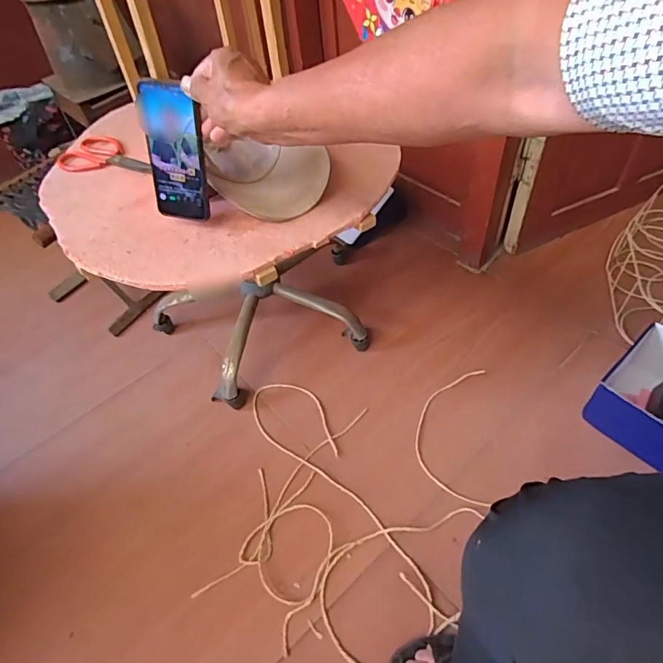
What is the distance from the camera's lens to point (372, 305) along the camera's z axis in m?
1.01

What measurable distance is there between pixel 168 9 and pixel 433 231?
89.1 centimetres

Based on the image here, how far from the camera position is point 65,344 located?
3.349 feet

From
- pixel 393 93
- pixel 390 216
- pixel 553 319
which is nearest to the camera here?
pixel 393 93

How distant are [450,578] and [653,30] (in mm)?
692

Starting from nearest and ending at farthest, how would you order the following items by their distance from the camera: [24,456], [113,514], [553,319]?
1. [113,514]
2. [24,456]
3. [553,319]

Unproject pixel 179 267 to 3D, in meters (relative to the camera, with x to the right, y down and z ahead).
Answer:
(-0.196, -0.083, 0.577)

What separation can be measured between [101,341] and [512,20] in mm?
1004

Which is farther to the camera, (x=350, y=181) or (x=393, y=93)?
(x=350, y=181)

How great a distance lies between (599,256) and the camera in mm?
1072

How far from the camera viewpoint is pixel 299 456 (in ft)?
2.68

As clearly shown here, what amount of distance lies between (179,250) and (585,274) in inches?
36.67

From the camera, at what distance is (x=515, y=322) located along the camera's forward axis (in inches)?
38.14

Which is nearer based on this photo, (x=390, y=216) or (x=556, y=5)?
(x=556, y=5)

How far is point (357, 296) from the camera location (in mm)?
1028

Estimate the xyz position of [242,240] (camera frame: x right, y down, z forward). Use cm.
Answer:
(-11.9, -12.1, 59.6)

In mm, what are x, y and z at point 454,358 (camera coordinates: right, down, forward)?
(248, 53, 901)

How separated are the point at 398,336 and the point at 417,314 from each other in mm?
80

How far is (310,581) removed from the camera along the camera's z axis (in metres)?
0.69

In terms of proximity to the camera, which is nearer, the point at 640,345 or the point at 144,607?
the point at 144,607

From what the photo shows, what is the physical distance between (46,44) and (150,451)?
38.29 inches

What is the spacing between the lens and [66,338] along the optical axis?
1030 mm

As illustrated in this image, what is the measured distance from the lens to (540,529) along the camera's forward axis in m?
0.25
